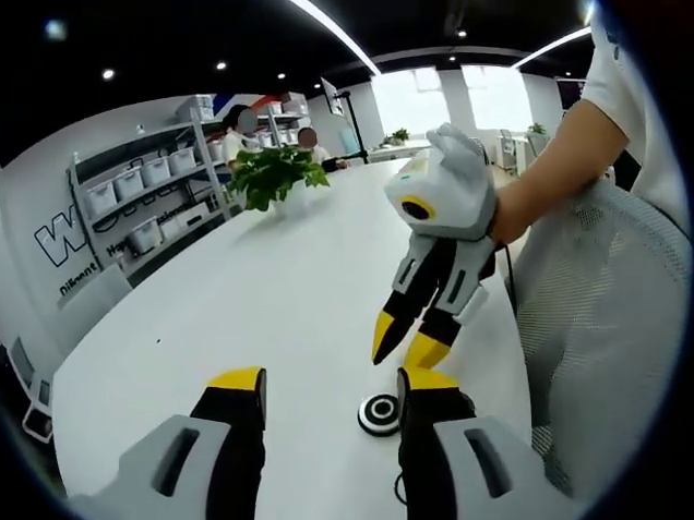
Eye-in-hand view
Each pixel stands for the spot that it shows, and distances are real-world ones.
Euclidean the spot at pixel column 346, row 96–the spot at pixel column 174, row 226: 2.10 m
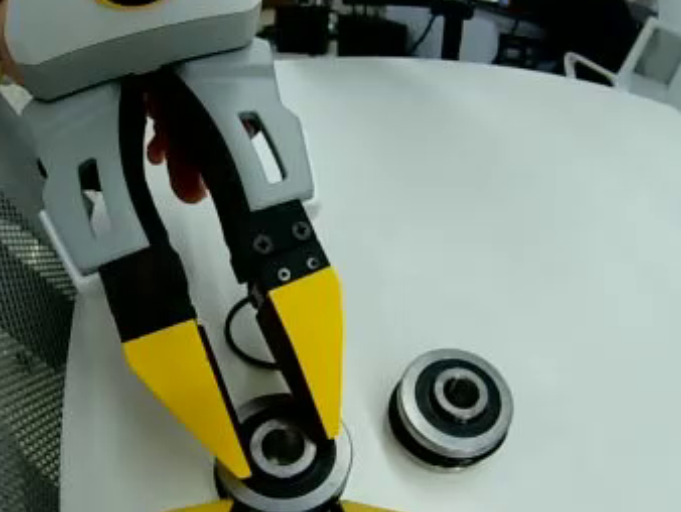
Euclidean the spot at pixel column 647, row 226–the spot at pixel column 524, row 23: 1.81 m
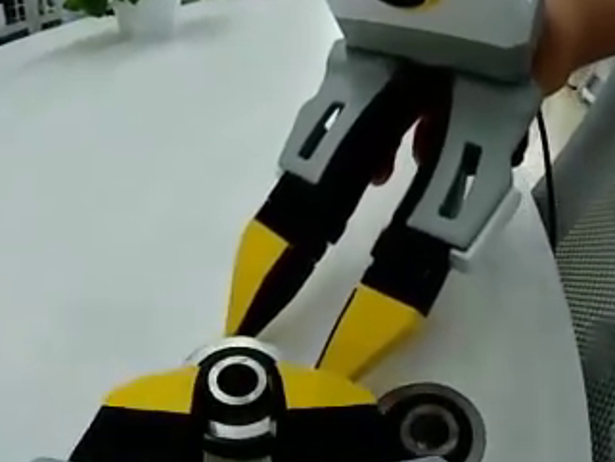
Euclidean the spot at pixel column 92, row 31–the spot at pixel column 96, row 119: 0.71 m
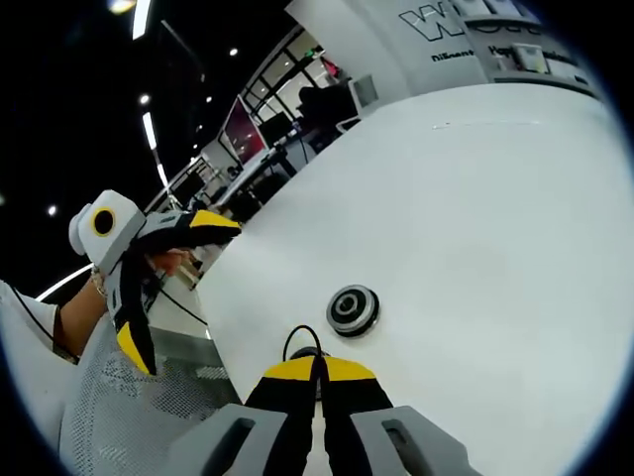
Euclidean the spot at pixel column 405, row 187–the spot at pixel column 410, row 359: 0.22 m
